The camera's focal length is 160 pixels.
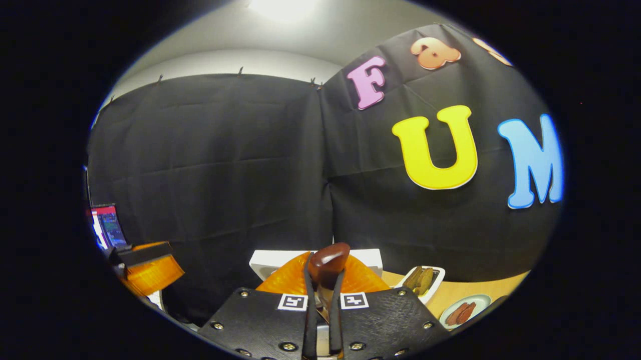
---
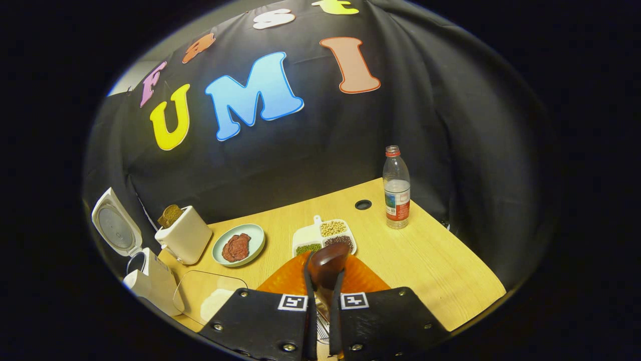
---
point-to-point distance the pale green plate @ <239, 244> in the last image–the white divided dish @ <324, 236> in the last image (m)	0.275
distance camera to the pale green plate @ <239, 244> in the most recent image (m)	0.426
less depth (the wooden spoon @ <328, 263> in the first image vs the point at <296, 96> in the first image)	wooden spoon @ <328, 263> in the first image
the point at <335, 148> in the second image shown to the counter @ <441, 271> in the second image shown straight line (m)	0.499
